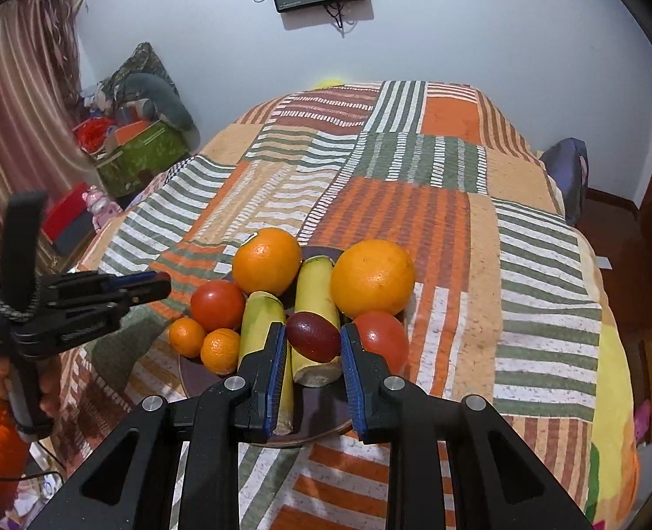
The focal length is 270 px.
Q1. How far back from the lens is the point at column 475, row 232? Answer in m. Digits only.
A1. 0.258

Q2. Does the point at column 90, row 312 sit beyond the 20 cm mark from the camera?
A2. no

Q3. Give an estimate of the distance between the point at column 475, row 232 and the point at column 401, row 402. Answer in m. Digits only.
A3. 0.248

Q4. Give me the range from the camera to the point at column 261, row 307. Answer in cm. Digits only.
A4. 20.5

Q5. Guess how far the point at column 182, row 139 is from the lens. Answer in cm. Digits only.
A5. 140.0

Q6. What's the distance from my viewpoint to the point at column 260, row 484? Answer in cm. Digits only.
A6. 13.5

